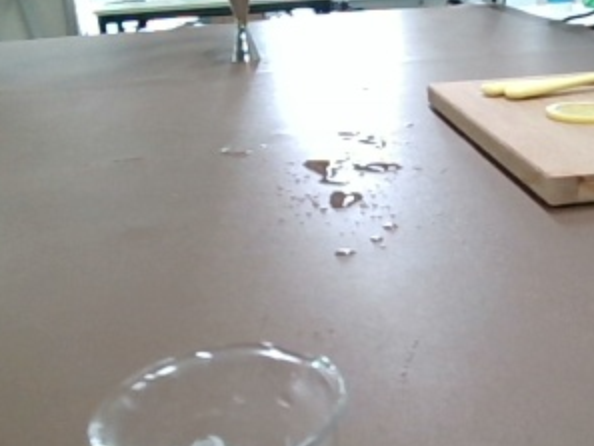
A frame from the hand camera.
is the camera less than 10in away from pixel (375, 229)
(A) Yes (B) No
B
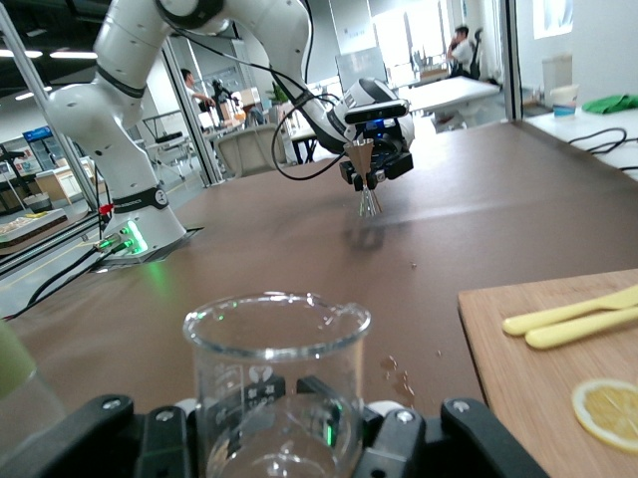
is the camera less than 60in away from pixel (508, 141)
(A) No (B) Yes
B
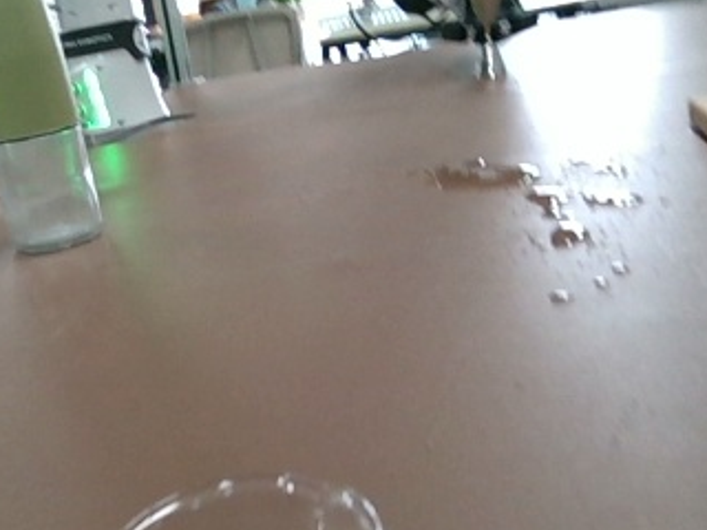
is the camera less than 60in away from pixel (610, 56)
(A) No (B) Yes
B
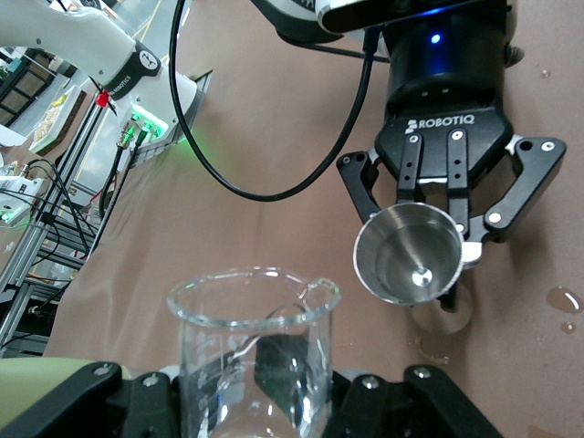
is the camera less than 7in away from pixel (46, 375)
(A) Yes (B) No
B
